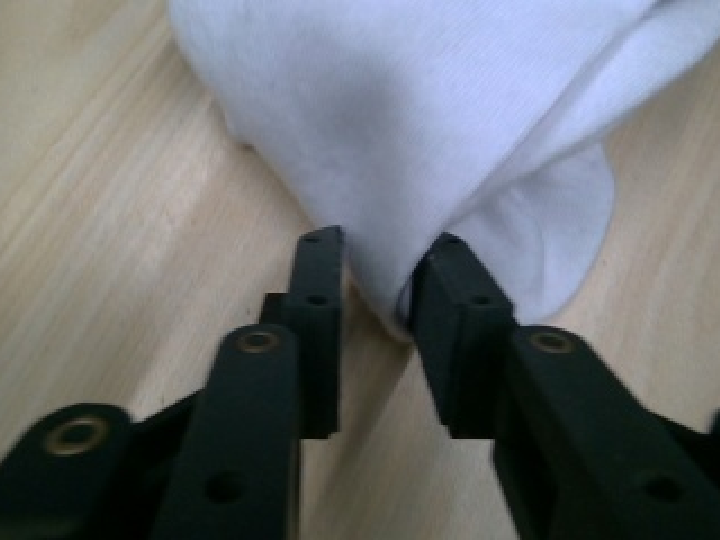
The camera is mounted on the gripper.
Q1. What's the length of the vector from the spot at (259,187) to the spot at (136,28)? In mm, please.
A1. Looks like 57 mm.

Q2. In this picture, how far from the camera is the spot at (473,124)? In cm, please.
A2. About 7.6 cm from the camera.

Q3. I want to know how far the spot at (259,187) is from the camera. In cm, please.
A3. 12.2 cm.

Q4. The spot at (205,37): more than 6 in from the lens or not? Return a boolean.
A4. False

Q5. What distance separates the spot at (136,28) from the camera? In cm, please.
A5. Estimated at 12.9 cm.

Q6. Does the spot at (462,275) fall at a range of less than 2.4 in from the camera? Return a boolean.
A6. False

